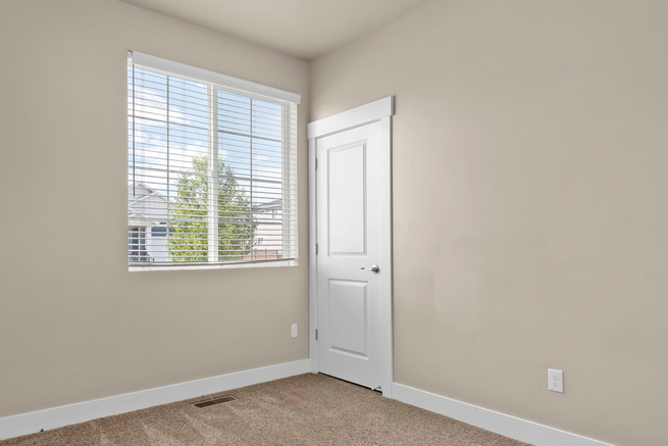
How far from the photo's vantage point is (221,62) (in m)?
3.67

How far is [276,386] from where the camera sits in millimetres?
3688

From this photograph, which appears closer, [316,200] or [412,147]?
[412,147]

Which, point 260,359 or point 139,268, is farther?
point 260,359

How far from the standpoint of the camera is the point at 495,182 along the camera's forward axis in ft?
10.1

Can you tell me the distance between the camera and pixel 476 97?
3172 mm

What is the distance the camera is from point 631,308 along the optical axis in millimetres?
2538

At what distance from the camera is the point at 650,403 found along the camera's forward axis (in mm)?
2455

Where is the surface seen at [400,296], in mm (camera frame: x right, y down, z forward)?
(451, 527, 3535)

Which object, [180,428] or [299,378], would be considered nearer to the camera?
[180,428]

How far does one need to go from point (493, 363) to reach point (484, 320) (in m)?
0.25

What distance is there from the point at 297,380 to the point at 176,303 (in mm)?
1213

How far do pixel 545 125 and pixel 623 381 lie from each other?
1364 millimetres

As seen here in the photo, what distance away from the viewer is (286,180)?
413 centimetres

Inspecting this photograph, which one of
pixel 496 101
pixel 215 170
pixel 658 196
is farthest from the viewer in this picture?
pixel 215 170

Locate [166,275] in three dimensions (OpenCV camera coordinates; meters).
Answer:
(-1.18, 0.37, 3.28)

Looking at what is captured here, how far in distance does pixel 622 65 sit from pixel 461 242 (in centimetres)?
123

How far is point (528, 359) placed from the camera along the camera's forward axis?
2.88m

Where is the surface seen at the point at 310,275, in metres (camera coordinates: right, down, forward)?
(-0.22, 0.45, 4.20)

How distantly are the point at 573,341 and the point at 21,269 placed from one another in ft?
10.1

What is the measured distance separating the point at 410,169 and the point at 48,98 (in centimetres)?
239

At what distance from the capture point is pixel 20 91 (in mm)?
2655

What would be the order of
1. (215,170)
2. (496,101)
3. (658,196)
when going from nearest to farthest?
(658,196) < (496,101) < (215,170)
